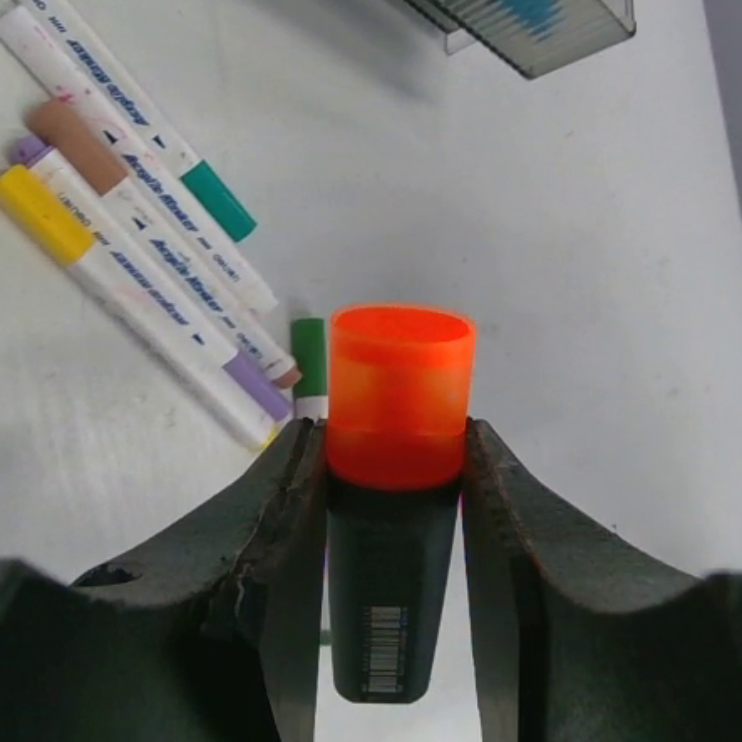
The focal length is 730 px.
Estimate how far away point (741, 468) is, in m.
0.587
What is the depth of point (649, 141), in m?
0.533
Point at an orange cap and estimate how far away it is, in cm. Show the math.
Position in the image: (402, 347)
Edges: (395, 490), (405, 304)
Apparent size = sqrt((405 - 395)^2 + (490 - 304)^2) = 186 px
True size ≈ 3.4 cm
Distance = focal length * true size / apparent size = 730 * 3.4 / 186 = 13.3 cm
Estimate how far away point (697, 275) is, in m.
0.569
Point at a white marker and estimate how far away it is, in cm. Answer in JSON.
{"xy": [22, 34], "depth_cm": 21.4}
